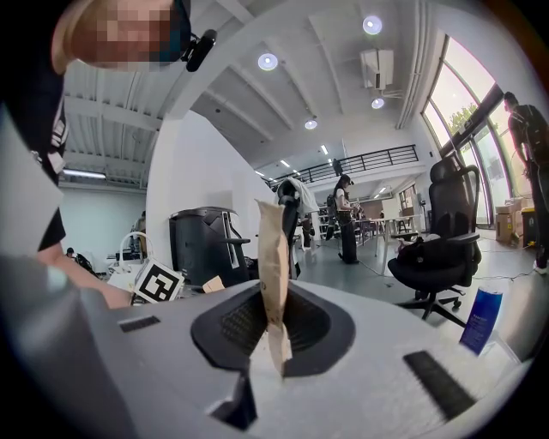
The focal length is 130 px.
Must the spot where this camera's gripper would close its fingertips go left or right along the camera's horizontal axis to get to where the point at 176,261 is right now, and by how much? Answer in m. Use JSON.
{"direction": "left", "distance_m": 1.089}

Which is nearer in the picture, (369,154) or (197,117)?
(197,117)

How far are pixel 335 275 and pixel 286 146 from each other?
667.4 centimetres

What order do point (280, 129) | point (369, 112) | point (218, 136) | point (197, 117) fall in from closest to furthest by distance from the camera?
point (197, 117) → point (218, 136) → point (369, 112) → point (280, 129)

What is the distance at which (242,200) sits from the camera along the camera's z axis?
2340 mm

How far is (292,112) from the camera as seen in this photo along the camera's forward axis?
5.05 m

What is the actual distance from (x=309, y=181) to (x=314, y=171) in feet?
1.88

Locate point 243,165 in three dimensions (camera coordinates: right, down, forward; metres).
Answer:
(-0.965, -1.498, 3.635)

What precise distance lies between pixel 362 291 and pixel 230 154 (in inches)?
153.42

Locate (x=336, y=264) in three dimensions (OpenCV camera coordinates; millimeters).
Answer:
(1181, 951, 2292)

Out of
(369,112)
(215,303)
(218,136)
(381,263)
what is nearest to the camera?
(215,303)

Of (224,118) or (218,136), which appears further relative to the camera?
(224,118)

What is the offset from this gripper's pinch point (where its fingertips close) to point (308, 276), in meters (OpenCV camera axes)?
(0.537, 0.939, 1.853)

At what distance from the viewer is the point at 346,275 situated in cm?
170.8

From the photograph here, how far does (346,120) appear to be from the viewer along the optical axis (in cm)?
473.2

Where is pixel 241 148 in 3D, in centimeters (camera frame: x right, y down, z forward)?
(-193.5, -377.5, 672.0)

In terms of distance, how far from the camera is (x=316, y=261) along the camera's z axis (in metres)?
2.68

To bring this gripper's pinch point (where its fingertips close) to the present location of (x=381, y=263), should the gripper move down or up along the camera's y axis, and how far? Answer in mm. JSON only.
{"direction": "down", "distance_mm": 761}

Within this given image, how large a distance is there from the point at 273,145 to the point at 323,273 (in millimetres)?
6931

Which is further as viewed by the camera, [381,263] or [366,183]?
[366,183]

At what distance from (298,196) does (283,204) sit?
0.23 meters

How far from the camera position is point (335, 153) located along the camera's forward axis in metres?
6.26

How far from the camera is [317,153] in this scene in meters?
6.56

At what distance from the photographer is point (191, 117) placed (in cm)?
206.6

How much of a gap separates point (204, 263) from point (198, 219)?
16.46 inches

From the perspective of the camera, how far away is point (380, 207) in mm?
5594

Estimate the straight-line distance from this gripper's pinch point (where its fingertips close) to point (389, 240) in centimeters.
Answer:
196.8
